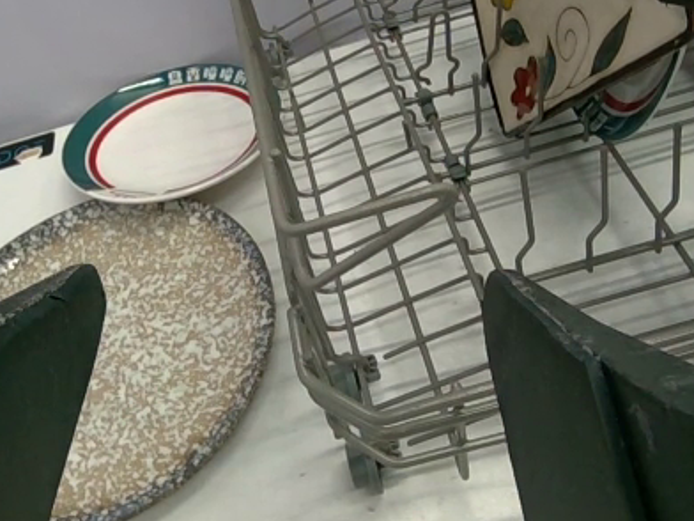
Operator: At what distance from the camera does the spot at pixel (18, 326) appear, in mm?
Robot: about 109 mm
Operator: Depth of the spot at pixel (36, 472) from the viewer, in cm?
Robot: about 11.7 cm
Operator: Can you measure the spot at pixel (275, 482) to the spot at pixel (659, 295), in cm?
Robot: about 26.7 cm
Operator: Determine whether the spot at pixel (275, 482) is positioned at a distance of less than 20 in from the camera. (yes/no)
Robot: yes
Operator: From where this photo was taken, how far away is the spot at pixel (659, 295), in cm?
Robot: about 44.9 cm
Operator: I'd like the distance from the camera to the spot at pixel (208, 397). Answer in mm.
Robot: about 464 mm
